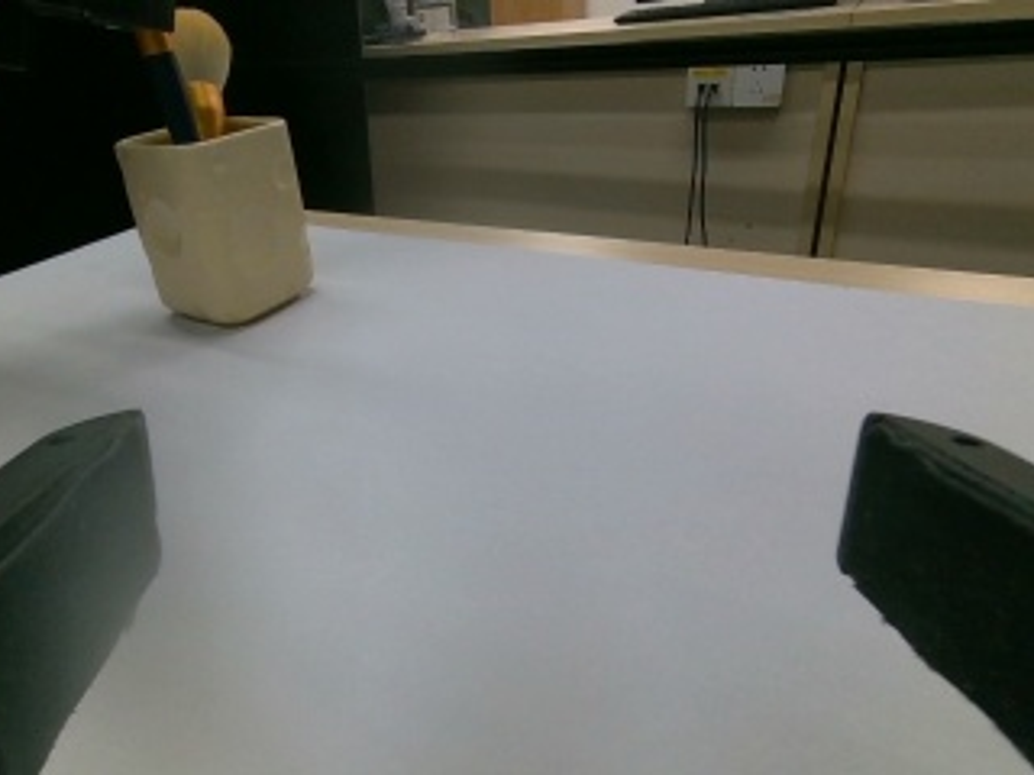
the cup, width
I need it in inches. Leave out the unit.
3.8
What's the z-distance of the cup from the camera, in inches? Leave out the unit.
15.2
